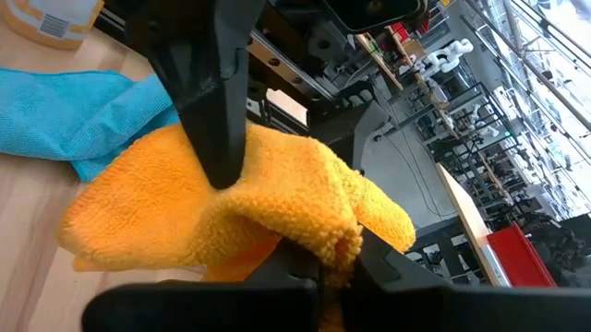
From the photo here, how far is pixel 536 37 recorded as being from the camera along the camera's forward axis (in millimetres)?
4212

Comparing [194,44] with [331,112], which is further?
[331,112]

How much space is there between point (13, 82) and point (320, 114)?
0.308 metres

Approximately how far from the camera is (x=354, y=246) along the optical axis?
74mm

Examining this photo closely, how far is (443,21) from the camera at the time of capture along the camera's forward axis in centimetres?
467.0

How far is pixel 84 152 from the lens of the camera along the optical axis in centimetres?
29.2

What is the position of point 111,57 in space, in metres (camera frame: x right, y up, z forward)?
(-0.258, 0.151, 0.408)

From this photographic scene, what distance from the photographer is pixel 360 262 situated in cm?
6.7

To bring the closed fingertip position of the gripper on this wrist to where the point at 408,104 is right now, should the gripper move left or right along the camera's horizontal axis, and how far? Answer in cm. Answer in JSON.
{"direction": "right", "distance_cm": 152.4}

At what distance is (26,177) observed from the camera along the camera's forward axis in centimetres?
27.1

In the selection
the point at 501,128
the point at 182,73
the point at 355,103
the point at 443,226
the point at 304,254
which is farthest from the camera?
the point at 501,128

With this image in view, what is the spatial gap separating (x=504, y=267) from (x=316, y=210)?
2.279m

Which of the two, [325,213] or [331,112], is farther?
[331,112]

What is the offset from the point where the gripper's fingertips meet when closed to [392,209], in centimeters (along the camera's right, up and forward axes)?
(2.5, 0.3, 0.2)

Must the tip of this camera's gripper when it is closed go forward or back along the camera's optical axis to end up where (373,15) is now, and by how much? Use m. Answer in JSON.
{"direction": "forward", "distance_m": 0.052}

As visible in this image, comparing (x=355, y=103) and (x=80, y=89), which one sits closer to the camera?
(x=355, y=103)

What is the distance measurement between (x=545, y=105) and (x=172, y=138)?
218.63 inches

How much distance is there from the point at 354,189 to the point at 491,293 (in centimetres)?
6.2

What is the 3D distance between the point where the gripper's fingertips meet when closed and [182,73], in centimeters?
7.5

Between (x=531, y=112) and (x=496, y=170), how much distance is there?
3.178ft

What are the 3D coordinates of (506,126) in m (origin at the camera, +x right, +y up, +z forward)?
(3.139, 0.607, 4.461)

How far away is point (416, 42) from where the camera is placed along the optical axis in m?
3.821

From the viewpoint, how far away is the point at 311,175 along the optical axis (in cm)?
8.8

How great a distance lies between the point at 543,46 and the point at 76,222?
223.60 inches

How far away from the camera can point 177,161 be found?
0.107m

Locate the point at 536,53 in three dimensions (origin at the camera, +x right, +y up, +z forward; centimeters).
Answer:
(342.7, 163.9, 424.1)

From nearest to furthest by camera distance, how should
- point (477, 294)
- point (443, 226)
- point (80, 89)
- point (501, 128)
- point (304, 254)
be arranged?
point (477, 294)
point (304, 254)
point (80, 89)
point (443, 226)
point (501, 128)
